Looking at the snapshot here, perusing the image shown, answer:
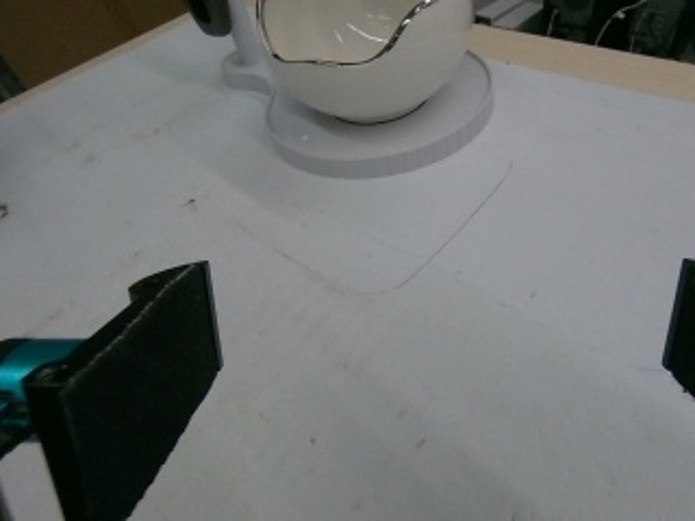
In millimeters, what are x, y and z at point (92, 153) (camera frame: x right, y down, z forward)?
(-205, -87, 400)

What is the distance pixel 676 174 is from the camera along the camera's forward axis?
0.809 ft

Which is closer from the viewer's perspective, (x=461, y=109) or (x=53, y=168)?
(x=461, y=109)

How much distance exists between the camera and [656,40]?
140.9 cm

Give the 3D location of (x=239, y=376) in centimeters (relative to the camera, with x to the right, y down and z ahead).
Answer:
(-4.9, 5.4, 22.4)

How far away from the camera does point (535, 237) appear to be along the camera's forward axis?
23.9cm

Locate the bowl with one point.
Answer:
(365, 53)

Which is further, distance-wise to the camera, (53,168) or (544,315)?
(53,168)

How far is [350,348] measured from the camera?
22.0 centimetres

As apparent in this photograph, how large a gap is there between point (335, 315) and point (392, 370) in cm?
4.3

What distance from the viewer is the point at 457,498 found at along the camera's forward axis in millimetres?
168

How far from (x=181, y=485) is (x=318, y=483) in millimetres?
57

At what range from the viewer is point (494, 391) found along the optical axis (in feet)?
0.625

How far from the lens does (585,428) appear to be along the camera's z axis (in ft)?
0.566

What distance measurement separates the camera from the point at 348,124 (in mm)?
322

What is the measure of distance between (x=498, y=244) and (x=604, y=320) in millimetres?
65

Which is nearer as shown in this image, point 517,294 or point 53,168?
point 517,294
